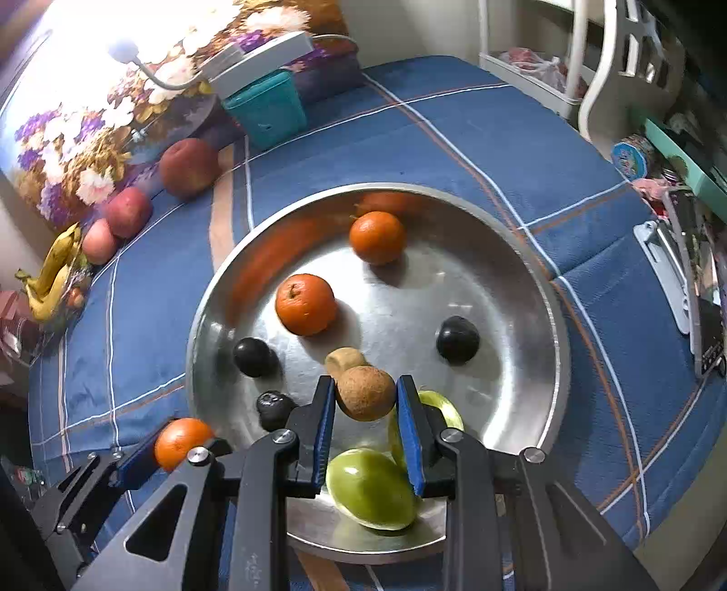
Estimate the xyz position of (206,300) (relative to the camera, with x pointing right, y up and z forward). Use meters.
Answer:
(-0.111, 0.008, 0.177)

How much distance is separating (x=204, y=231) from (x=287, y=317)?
0.547 ft

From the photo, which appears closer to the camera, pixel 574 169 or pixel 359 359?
pixel 359 359

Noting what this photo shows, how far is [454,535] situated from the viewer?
4.4 cm

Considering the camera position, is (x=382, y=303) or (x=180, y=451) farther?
(x=382, y=303)

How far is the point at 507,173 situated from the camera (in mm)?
204

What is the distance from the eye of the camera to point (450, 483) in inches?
2.55

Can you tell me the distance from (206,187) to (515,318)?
0.345m

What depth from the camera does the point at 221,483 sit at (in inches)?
2.46

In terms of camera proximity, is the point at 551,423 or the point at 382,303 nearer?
the point at 551,423

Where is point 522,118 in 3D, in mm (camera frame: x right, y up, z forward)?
(192, 232, 233)

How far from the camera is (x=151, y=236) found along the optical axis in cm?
27.9

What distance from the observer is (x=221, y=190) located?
26.8 centimetres

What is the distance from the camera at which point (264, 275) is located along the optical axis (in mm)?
200

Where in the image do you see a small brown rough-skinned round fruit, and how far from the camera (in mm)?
[366, 393], 110 mm

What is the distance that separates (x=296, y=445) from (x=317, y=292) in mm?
103

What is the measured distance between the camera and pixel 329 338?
0.186 metres

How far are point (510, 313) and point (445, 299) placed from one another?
4.4 cm

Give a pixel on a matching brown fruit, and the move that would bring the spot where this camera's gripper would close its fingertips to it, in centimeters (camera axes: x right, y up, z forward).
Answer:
[344, 359], offset (-1.1, 1.0, 2.5)
